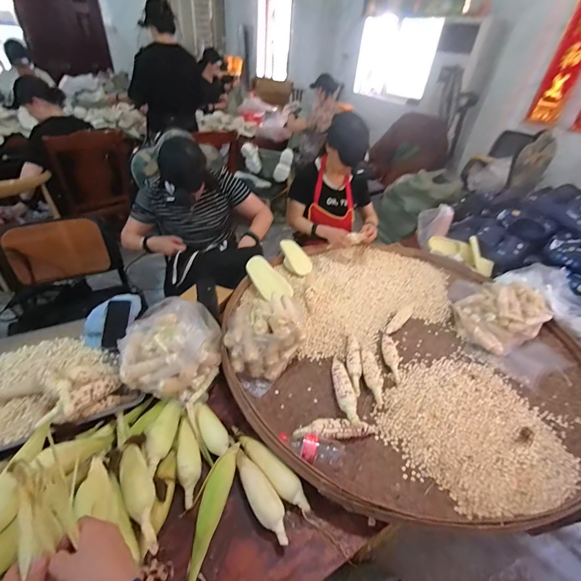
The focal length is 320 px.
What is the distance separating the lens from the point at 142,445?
73.0 centimetres

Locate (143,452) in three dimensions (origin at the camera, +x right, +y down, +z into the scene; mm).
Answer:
(-335, 369, 725)

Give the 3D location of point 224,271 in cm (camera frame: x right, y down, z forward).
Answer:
(-27.8, -8.0, 134.8)

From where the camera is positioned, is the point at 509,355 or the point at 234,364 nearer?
the point at 234,364

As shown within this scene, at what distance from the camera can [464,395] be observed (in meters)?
0.983

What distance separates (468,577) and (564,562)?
0.450 meters

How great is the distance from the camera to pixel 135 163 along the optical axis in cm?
150.5

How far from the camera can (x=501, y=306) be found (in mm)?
1193

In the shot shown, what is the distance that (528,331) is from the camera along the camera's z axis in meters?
1.165

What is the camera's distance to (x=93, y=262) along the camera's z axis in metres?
2.027

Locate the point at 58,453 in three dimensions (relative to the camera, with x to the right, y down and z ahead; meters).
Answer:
(-0.478, 0.335, 0.657)

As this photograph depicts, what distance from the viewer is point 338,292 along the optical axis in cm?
130.5

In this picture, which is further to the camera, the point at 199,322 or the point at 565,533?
the point at 565,533

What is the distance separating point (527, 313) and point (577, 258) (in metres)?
0.446

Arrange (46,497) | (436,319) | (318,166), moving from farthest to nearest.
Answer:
(318,166)
(436,319)
(46,497)

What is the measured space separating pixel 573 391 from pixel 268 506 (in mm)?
1045

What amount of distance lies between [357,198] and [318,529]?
137.1cm

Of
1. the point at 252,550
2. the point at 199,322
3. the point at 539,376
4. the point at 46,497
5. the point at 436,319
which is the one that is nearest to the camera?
the point at 46,497

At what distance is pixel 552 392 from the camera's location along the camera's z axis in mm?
1053

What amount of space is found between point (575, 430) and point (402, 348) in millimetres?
528

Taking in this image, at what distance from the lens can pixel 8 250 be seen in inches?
55.38

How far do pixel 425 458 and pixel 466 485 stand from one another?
10.0 cm

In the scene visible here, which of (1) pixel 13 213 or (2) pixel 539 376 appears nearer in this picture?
(2) pixel 539 376
